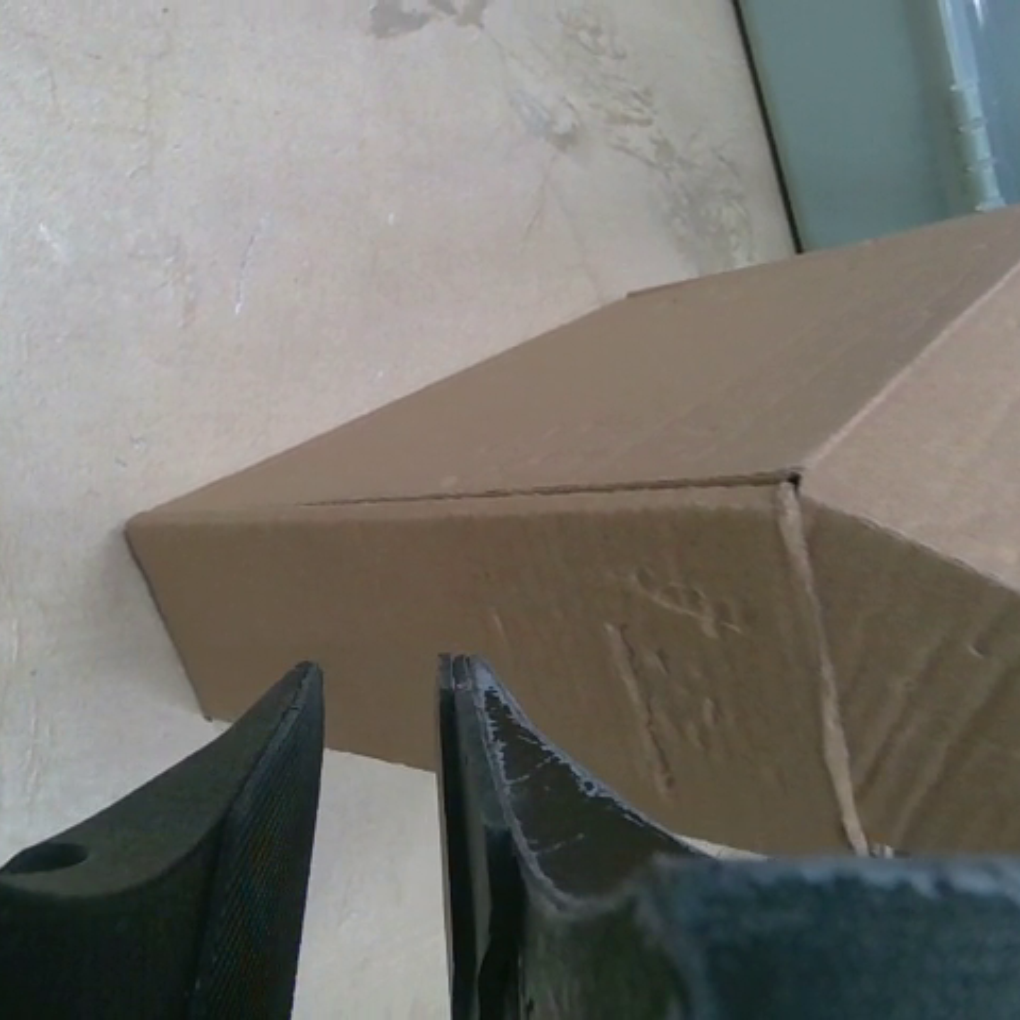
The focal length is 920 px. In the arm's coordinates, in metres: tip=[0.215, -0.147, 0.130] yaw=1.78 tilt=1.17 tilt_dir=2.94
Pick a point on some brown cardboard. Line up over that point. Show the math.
Brown cardboard: pixel (861, 525)
Where the gripper would land: (88, 665)
Offset right in the image ≈ 0.016 m
Offset up in the image ≈ 0.018 m
Image right, in the arm's axes = (cos(yaw), sin(yaw)) = (cos(1.78), sin(1.78)) = (-0.208, 0.978)
Image up, in the arm's axes = (-sin(yaw), cos(yaw)) = (-0.978, -0.208)
Move = offset right × image right + offset up × image up = 0.016 × (-0.208, 0.978) + 0.018 × (-0.978, -0.208) = (-0.021, 0.012) m
Goal = tip + move = (0.215, -0.147) + (-0.021, 0.012) = (0.194, -0.135) m
Length of the move = √((-0.021)² + 0.012²) = 0.024 m
Already lined up (within 0.02 m)? 0.024 ≥ 0.02, so no
